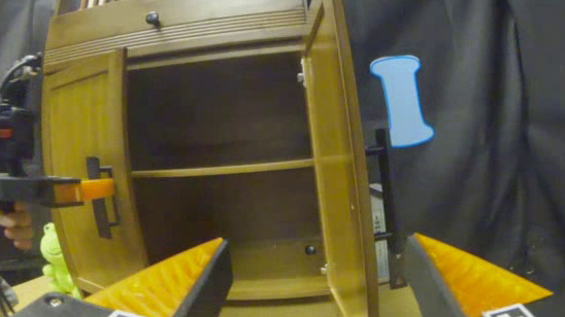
Judge whether the surface at (434,151) lies more than 400 mm away from the camera. yes
What is the distance between the camera and the surface at (238,107) (mm)? 895 mm
Estimate how far the surface at (257,188) lies from the surface at (238,107) in the physical scene. I need it in mm. 261 mm
Which is the closer of the two, the surface at (90,242) or the surface at (127,289)? the surface at (127,289)
